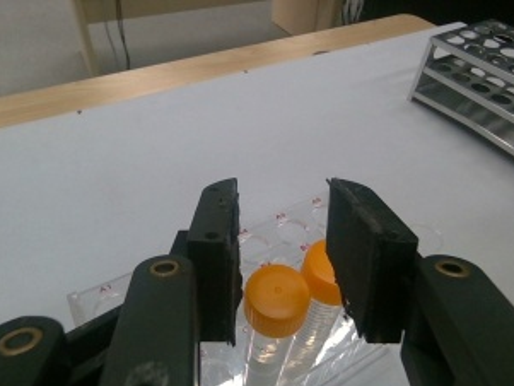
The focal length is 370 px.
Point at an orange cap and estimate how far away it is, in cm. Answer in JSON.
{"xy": [277, 299], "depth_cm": 11.3}
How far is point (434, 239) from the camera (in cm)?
28.7
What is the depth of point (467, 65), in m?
0.39
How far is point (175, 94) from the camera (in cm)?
41.5
